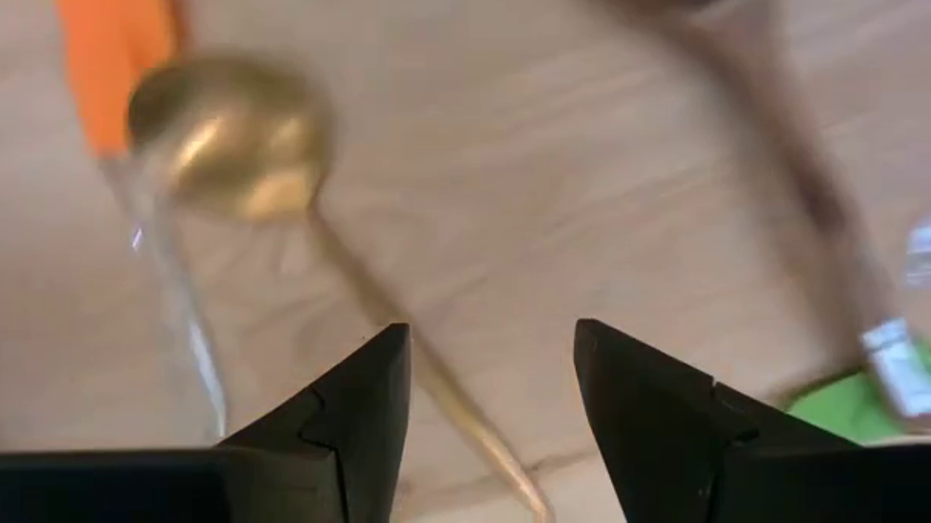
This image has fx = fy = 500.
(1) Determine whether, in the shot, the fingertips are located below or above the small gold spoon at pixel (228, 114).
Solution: below
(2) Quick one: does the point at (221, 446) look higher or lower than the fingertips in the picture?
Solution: lower
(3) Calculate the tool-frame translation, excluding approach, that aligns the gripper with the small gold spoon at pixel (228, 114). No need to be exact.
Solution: left: 7 cm, then up: 4 cm
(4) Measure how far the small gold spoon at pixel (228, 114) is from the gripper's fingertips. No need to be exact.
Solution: approximately 10 cm
